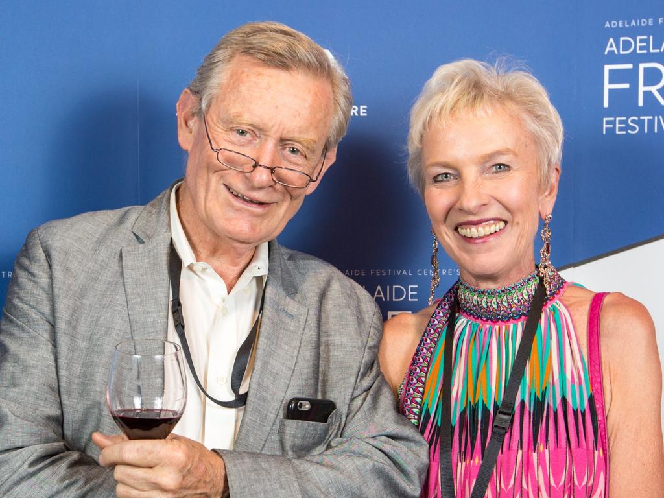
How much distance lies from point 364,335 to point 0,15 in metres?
1.89

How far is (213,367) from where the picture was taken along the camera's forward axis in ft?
7.79

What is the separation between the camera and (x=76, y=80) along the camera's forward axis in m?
3.12

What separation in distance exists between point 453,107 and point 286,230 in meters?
1.01

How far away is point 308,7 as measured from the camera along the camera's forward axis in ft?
10.3

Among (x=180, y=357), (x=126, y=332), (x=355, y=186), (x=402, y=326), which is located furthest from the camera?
(x=355, y=186)

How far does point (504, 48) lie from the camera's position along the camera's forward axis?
3.09 m

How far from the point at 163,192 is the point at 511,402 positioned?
1241 mm

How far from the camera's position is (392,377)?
105 inches

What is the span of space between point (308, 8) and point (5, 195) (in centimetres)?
138

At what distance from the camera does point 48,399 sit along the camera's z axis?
2.13m

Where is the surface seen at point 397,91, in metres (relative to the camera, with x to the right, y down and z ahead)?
(0.26, -0.62, 3.16)

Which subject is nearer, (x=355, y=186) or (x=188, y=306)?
(x=188, y=306)

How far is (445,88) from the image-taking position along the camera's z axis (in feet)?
8.32

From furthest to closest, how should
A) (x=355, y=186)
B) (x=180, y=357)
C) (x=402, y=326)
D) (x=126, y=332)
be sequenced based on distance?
(x=355, y=186) → (x=402, y=326) → (x=126, y=332) → (x=180, y=357)

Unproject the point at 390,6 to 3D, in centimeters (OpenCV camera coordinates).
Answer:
(23, -94, 313)

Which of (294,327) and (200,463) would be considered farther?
(294,327)

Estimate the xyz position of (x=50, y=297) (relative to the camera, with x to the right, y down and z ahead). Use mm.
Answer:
(-778, 135, 2227)

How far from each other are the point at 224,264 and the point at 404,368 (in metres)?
0.69

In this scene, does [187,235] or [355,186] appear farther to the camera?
[355,186]

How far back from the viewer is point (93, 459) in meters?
2.18

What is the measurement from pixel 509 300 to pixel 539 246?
2.59ft

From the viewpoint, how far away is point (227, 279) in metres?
2.52
